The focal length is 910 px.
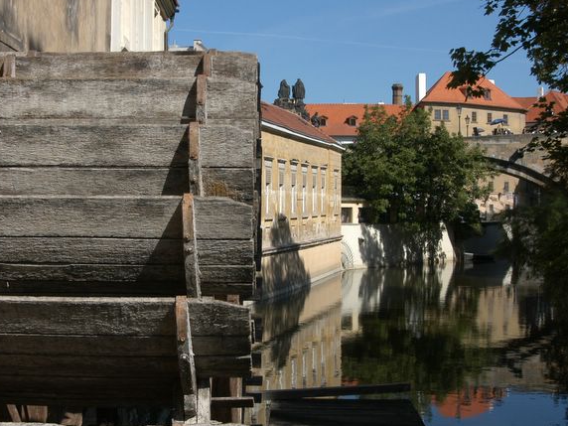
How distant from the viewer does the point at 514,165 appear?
48.0 meters

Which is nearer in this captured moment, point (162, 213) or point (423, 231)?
point (162, 213)

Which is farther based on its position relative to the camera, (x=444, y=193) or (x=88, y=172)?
(x=444, y=193)

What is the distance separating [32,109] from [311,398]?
15.7 feet

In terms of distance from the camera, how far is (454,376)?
17.2 metres

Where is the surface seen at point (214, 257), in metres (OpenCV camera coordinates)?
(-0.36, 0.23, 4.69)

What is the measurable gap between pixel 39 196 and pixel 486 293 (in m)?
28.4

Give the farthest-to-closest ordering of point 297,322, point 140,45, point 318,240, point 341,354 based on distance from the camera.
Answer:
point 318,240
point 297,322
point 341,354
point 140,45

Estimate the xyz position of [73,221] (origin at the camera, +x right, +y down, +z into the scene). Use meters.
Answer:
(-1.10, 0.05, 4.73)

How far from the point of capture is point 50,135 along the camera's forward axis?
5059mm

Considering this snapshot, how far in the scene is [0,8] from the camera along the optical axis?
6.94 meters

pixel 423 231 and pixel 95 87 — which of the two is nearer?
pixel 95 87

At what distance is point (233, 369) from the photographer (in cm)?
460

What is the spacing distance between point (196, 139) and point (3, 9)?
2.97 metres

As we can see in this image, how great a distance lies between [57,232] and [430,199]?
128 ft

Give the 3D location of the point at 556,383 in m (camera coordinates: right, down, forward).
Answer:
(4.84, 3.04, 16.33)

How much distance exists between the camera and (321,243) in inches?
1339

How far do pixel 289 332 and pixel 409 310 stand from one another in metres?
6.10

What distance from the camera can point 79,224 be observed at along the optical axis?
4744mm

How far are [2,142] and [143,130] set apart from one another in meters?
0.81

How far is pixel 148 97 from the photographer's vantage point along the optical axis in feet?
18.1

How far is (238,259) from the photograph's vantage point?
4690mm

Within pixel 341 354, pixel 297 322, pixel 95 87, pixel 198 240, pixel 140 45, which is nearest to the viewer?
pixel 198 240
